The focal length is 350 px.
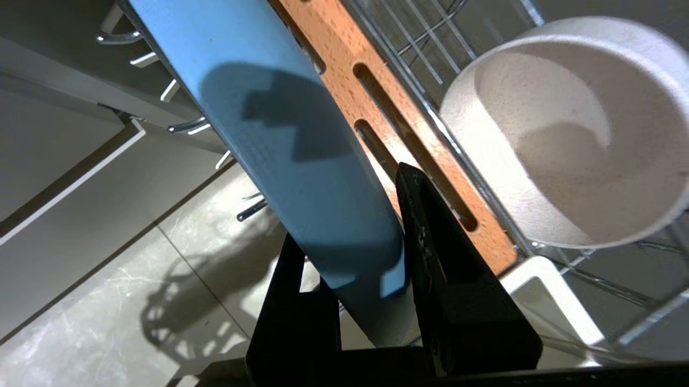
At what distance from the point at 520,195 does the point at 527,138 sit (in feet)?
0.111

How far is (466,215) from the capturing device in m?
0.184

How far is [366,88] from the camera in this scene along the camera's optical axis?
0.581ft

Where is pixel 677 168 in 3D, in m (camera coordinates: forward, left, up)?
(0.142, -0.138, 0.013)

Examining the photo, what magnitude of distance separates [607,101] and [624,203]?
0.049m

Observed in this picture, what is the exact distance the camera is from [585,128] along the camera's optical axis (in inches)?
6.94

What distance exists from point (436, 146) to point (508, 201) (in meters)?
0.054

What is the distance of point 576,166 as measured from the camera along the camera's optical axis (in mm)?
185

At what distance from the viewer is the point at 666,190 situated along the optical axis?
5.72 inches

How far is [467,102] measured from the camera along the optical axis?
0.193 meters

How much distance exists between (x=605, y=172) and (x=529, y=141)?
4.0 cm

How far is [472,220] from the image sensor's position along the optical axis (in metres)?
0.183

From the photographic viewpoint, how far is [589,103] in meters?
0.169

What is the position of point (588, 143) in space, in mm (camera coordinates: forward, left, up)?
(178, -126, 29)

